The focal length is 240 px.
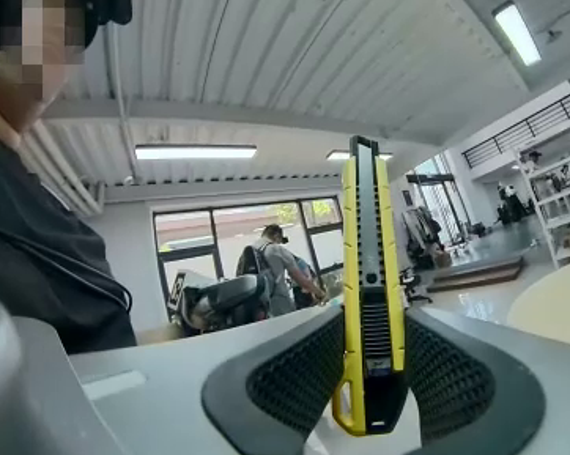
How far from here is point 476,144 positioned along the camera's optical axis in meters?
4.805

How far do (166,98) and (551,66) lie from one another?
4.990 m

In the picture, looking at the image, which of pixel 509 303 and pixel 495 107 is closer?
pixel 509 303

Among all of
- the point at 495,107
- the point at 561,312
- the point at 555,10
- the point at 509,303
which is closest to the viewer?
the point at 561,312

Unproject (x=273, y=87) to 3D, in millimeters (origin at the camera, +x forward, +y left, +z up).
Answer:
(2088, 183, 1302)

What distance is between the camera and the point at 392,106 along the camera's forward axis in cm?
257.6

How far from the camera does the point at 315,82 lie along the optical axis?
2065 millimetres

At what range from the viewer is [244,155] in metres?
2.569

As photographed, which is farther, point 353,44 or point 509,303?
point 509,303

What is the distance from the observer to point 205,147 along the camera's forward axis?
232.6 cm

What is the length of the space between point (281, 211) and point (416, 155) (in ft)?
9.621

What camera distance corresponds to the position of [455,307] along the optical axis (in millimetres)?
2708

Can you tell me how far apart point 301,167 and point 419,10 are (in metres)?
3.092

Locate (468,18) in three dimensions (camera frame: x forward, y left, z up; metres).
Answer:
(1.024, -1.282, 1.658)

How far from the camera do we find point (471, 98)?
2.403 metres

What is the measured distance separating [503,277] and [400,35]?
3.616 m

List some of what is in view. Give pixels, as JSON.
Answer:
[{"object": "knife", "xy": [372, 266]}]

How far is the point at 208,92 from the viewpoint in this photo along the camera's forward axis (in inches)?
80.17
